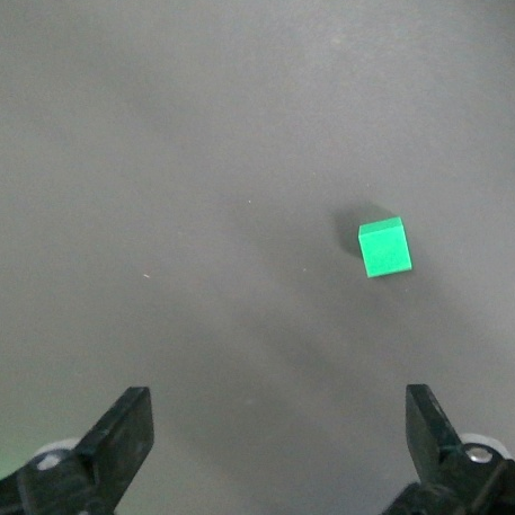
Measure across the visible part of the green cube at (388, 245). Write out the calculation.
True span ≈ 3.5 cm
Opposite edges: (361, 252), (405, 242)
Span in pixels = √((405 − 361)² + (252 − 242)²) = 45 px
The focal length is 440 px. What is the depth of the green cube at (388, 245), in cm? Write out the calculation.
Distance = focal length × true span ÷ span in pixels = 440 × 3.5 ÷ 45 = 34.2 cm
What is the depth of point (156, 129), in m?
0.376
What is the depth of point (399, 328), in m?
0.396
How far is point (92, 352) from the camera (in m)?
0.448
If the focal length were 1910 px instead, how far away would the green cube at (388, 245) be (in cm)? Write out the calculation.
Distance = focal length × true span ÷ span in pixels = 1910 × 3.5 ÷ 45 = 148.6 cm
